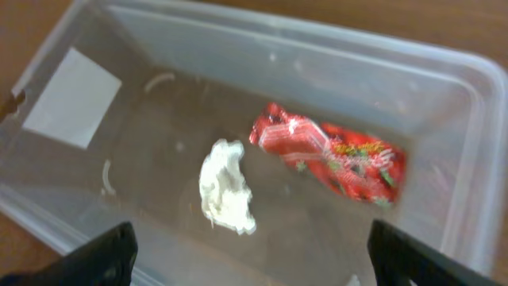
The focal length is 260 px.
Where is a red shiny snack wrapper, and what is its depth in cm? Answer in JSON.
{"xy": [355, 162], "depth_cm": 21.7}
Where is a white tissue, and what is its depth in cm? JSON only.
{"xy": [225, 191], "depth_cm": 21.2}
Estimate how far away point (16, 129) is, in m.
0.211
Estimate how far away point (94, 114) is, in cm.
26.8
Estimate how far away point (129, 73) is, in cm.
29.0
